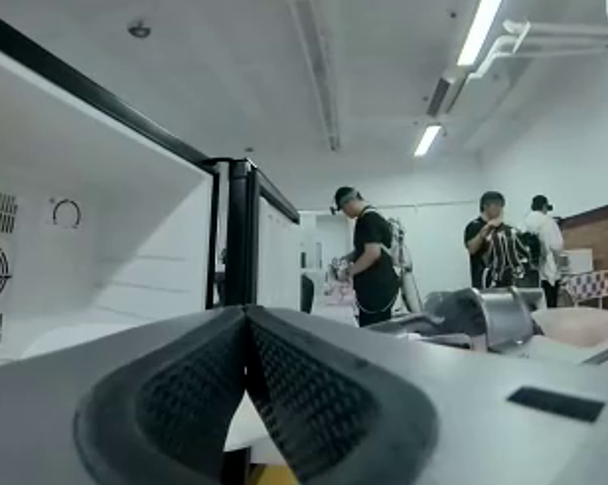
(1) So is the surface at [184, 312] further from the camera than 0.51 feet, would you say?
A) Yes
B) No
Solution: A
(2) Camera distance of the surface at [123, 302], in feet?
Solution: 1 foot
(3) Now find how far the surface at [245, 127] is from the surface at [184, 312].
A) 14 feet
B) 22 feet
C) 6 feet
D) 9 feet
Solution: A
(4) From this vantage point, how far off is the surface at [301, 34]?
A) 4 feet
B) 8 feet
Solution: B
